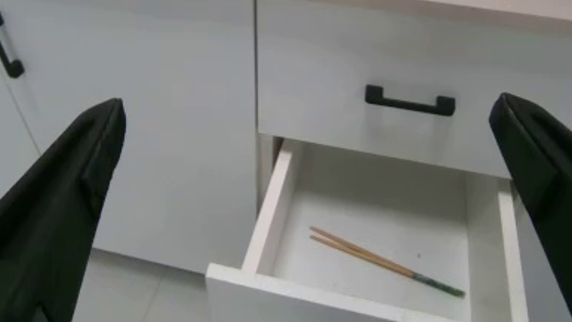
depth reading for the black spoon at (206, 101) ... no black spoon in view
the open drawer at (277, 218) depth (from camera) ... 676 millimeters
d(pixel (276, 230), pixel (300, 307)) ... 178 millimeters
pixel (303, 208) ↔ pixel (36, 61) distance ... 456 millimeters
